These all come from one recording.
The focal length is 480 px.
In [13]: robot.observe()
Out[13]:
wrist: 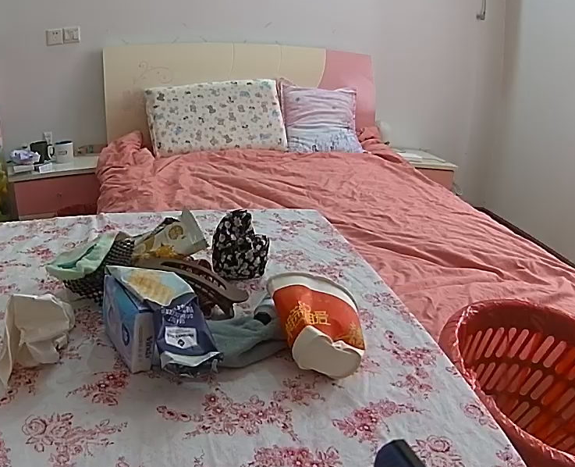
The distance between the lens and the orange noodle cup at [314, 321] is 37.0 cm.
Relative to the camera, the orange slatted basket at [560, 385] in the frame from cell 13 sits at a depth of 53.1 cm.
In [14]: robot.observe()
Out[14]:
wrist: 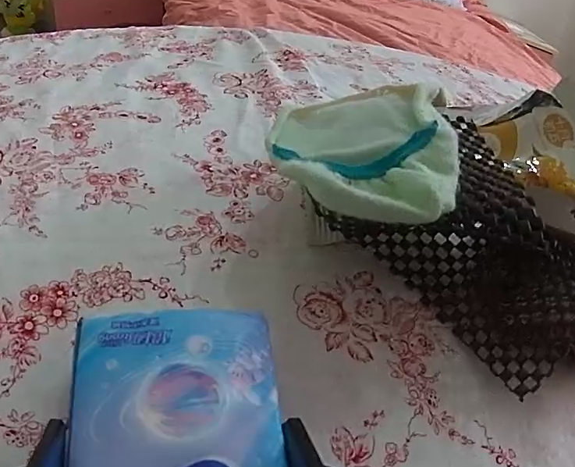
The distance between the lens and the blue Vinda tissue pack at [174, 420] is 10.0 cm.
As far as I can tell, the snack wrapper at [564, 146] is 18.4 cm from the camera.
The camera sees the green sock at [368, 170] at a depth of 15.1 cm.
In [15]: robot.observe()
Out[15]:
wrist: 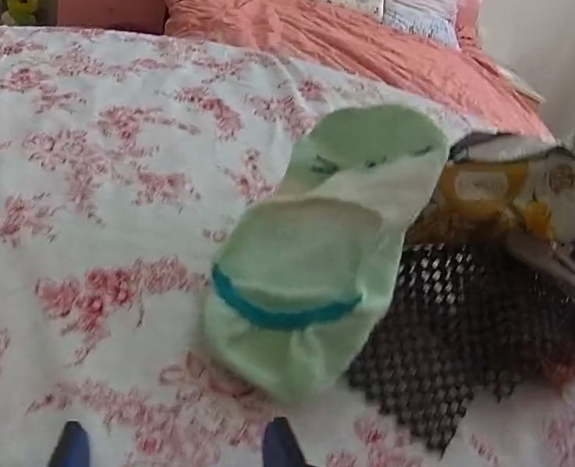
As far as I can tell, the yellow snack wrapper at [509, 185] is 20.8 cm from the camera.
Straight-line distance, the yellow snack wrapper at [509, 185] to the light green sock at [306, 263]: 12.1 cm.
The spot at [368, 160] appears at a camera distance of 16.5 cm.
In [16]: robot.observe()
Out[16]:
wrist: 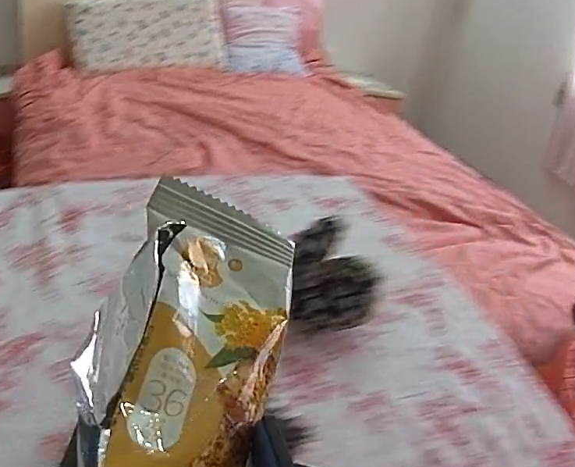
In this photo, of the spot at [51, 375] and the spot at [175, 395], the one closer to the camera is the spot at [175, 395].
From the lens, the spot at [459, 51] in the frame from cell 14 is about 143.1 cm away.
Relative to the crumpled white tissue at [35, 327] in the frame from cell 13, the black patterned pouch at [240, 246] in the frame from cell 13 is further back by 17.3 cm.
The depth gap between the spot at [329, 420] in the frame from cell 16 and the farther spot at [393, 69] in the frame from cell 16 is 269.9 cm.
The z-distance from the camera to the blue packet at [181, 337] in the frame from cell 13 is 32.9 cm.
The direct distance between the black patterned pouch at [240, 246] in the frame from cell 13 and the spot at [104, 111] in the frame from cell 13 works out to 212.9 cm.
